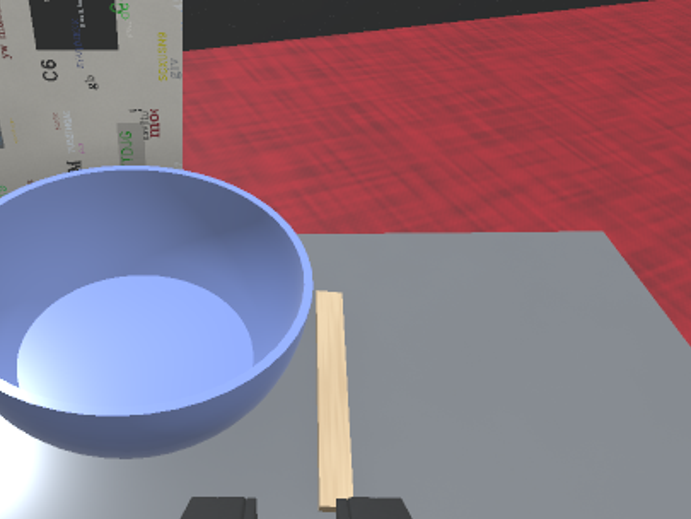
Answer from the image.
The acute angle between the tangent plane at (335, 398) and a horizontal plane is 0 degrees.
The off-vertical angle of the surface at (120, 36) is 0 degrees.
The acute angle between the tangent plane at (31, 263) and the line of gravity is 23 degrees.
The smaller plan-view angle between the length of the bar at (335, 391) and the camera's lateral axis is 87 degrees.
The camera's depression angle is 39 degrees.
